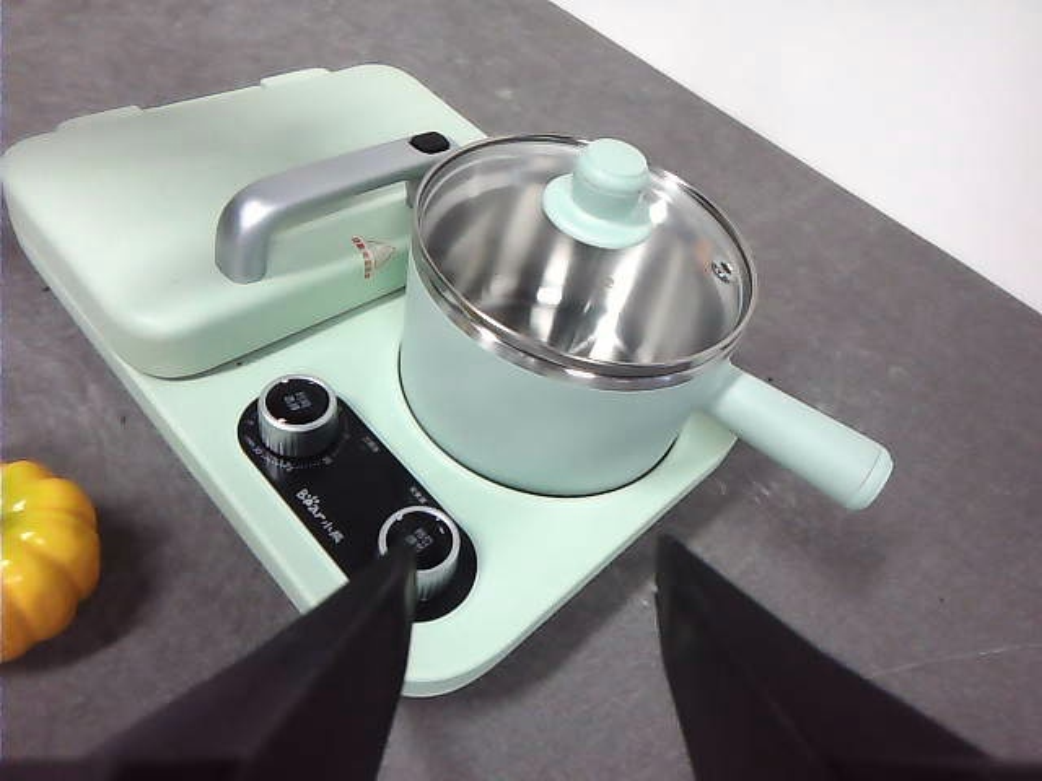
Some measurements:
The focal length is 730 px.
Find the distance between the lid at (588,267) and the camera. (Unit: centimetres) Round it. 32 centimetres
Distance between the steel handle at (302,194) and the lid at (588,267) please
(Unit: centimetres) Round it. 13 centimetres
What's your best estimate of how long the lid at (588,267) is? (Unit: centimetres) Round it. 15 centimetres
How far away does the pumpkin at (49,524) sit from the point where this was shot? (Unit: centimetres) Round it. 29 centimetres
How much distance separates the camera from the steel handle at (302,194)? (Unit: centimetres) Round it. 33 centimetres
